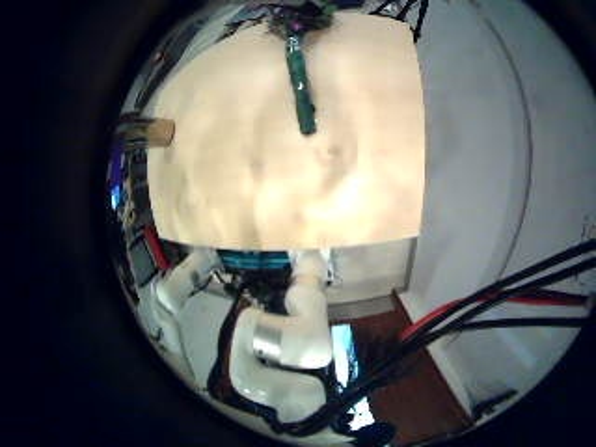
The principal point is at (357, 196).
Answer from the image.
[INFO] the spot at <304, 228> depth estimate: 352 millimetres
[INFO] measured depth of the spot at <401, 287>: 1421 millimetres
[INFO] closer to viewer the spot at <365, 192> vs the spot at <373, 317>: The spot at <365, 192>
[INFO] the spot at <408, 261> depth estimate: 1340 millimetres
